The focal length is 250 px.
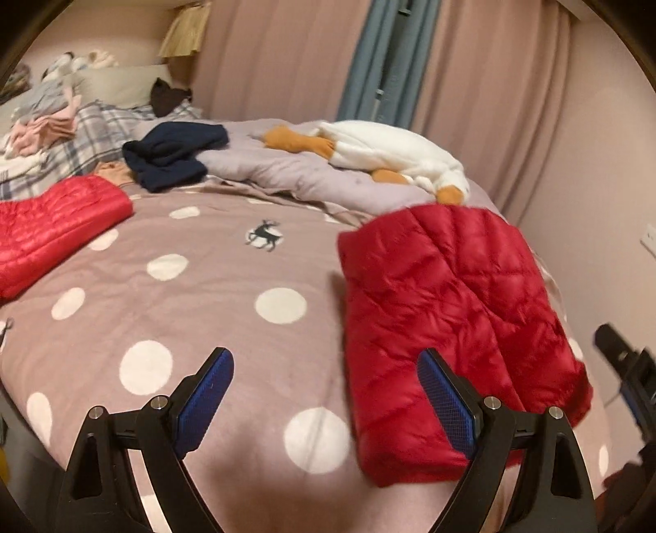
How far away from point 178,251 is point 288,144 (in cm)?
57.8

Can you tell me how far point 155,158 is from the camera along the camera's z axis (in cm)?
55.2

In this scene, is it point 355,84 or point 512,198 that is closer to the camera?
point 355,84

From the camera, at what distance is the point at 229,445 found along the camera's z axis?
0.183m

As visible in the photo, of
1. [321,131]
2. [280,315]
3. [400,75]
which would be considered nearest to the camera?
[280,315]

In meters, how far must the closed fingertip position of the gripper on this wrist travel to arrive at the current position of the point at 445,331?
0.117

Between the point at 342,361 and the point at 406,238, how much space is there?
15.9 centimetres

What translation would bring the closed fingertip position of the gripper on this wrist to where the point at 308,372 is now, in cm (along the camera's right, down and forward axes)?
(-2.0, 6.5, 13.8)

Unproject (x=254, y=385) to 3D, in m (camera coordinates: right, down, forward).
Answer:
(-0.074, 0.106, 0.239)

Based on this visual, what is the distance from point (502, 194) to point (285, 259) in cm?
146.8

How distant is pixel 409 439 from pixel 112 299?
38.6 cm

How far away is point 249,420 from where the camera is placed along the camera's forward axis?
0.207 metres

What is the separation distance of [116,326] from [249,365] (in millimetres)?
185

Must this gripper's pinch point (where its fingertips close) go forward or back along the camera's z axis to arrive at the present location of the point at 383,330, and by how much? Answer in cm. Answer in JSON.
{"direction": "forward", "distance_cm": 9.4}

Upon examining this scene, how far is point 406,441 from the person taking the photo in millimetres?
155

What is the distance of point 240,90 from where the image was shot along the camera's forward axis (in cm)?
113.3

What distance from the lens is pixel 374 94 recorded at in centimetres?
106.6

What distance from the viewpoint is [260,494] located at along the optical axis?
15.4cm

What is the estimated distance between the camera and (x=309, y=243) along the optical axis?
47.7 cm

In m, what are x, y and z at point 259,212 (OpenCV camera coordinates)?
(-0.146, -0.149, 0.523)

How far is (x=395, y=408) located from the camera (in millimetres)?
177

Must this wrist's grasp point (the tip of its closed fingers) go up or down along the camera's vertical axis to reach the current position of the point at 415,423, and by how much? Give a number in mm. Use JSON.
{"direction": "down", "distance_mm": 72}

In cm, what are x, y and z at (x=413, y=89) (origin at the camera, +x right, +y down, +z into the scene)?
(45.0, -99.8, 97.5)

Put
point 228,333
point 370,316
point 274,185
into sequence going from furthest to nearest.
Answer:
point 274,185, point 228,333, point 370,316

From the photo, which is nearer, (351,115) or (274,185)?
(274,185)

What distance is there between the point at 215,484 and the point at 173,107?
4.846 feet
